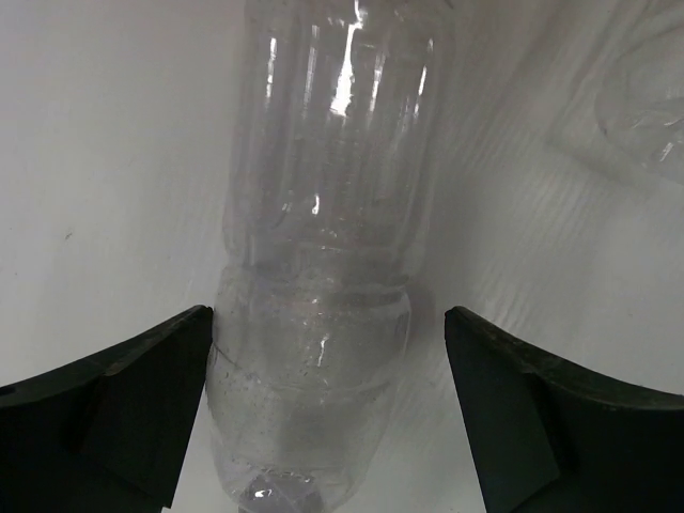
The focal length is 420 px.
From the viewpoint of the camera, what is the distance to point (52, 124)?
0.166 metres

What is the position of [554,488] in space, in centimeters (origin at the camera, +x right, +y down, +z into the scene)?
(3.7, 4.0, 7.3)

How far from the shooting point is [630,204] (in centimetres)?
14.9

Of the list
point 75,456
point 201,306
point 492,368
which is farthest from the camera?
point 201,306

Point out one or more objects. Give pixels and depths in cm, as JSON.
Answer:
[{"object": "ribbed bottle", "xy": [321, 266], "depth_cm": 15.5}]

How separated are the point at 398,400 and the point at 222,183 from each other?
114 millimetres

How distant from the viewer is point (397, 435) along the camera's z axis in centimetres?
17.8

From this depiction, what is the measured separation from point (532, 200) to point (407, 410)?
9.8 cm

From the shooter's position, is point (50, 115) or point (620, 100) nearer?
point (620, 100)

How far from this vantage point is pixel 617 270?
0.154 m

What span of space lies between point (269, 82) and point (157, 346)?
10.2 centimetres

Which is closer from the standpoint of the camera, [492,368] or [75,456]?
[75,456]

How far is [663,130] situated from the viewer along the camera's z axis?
143 mm

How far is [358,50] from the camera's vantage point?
142 millimetres

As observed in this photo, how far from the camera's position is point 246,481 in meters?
0.170

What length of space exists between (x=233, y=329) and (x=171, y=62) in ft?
0.342

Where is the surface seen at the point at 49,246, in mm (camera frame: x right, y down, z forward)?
(-127, -7, 178)

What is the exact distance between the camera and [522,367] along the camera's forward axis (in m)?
0.086
